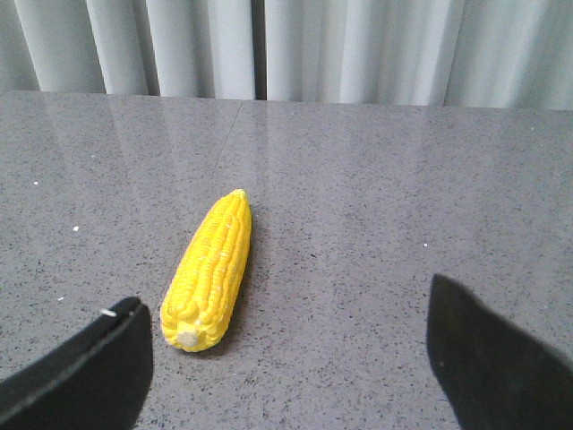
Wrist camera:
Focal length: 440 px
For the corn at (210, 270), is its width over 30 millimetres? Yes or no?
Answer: yes
